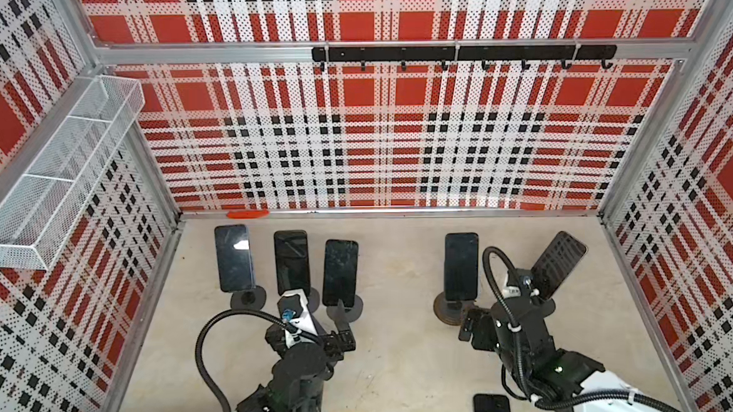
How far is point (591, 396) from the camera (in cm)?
55.3
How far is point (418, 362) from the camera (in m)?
0.96
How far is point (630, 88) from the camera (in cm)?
99.0
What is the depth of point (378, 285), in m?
1.09
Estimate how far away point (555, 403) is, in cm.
59.0
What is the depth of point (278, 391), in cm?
62.3
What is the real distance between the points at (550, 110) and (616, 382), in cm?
69.5
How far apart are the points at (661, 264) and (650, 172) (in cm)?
22.0
